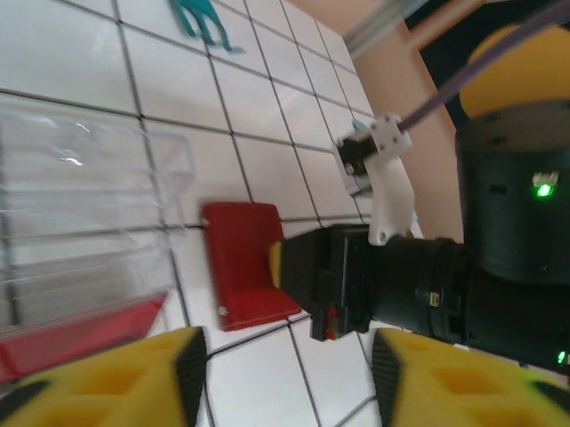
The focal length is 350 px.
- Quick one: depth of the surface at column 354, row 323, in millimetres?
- Its depth is about 206mm.
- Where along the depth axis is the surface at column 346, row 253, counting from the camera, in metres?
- About 0.197m from the camera.
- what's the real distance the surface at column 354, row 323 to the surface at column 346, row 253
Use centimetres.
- They're about 4.3cm apart.
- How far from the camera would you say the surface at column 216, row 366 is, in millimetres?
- 257mm or so.
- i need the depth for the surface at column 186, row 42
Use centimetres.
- It's roughly 37.3cm from the lens.
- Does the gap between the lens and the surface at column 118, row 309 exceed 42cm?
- No
